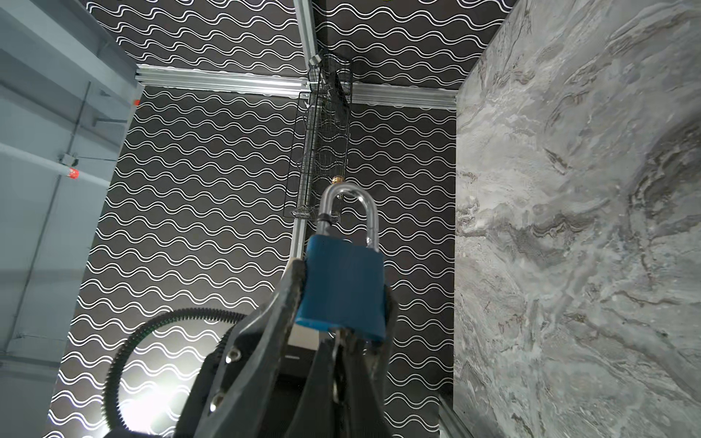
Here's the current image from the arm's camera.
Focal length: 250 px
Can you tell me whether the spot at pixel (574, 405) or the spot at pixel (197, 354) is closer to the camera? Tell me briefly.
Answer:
The nearer one is the spot at pixel (574, 405).
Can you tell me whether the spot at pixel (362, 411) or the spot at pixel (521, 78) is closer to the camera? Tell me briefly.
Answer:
The nearer one is the spot at pixel (362, 411).
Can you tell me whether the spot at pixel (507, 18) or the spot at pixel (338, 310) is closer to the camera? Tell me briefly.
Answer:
The nearer one is the spot at pixel (338, 310).
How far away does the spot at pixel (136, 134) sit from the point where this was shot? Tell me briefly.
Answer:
The spot at pixel (136, 134) sits about 70.8 centimetres away.
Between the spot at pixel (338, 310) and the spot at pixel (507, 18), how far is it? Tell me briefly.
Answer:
approx 59.9 centimetres
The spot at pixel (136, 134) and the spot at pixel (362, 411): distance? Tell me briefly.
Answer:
Best guess: 91.2 centimetres.
